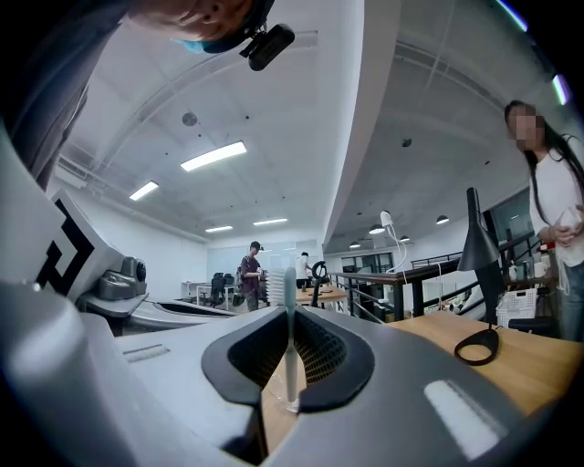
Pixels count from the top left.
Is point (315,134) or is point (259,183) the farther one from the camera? point (259,183)
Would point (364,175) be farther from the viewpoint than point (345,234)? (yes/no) No.
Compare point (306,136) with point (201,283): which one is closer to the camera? point (306,136)
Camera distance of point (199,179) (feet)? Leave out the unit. 10.3
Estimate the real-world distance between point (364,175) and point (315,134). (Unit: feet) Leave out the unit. 5.5
